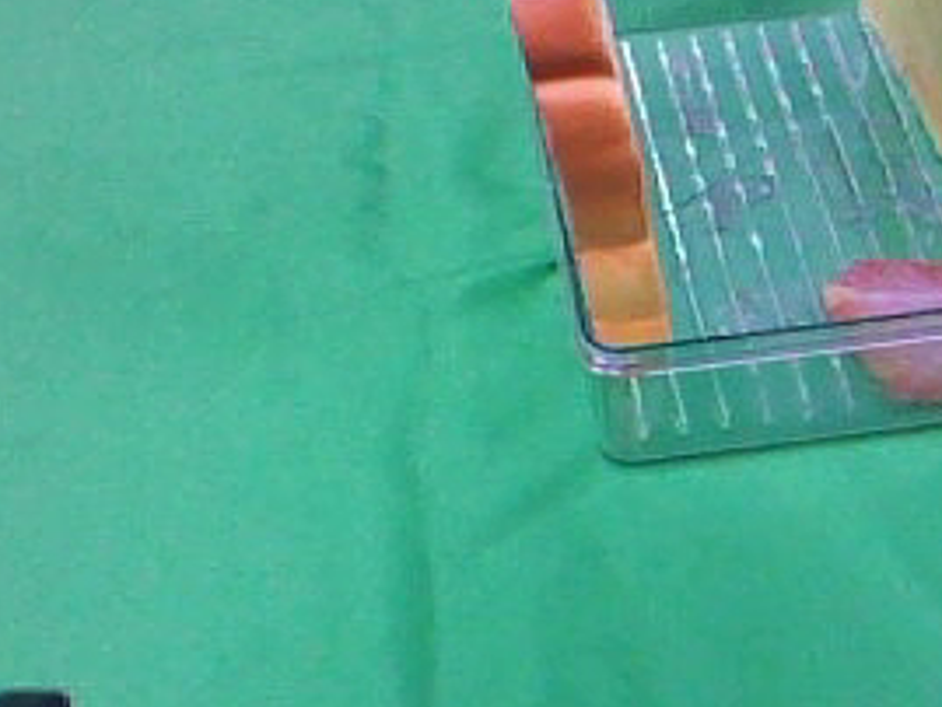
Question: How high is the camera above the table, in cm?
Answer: 35.7 cm.

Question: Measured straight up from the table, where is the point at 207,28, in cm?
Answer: 0.0 cm.

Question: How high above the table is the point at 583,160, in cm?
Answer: 7.8 cm.

